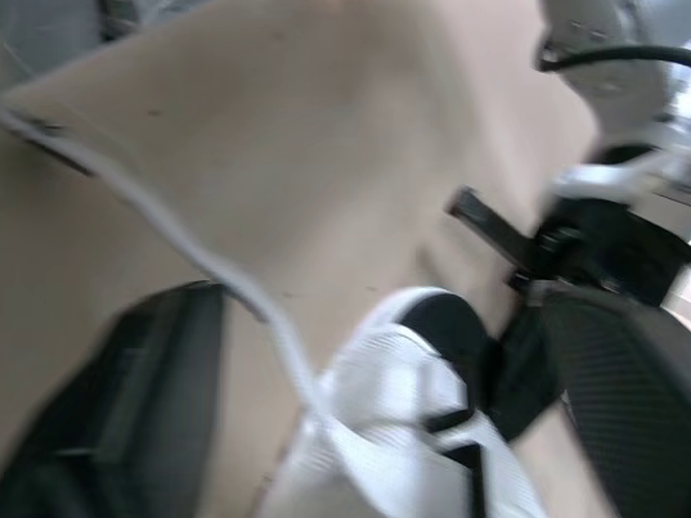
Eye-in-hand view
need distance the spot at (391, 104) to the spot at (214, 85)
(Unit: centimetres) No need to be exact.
11 centimeters.
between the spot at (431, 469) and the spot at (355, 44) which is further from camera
The spot at (355, 44).
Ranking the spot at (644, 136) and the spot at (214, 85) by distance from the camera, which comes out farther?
The spot at (644, 136).
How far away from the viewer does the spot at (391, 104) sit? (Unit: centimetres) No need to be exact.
24 centimeters.
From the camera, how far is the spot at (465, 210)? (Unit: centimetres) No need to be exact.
22 centimeters.
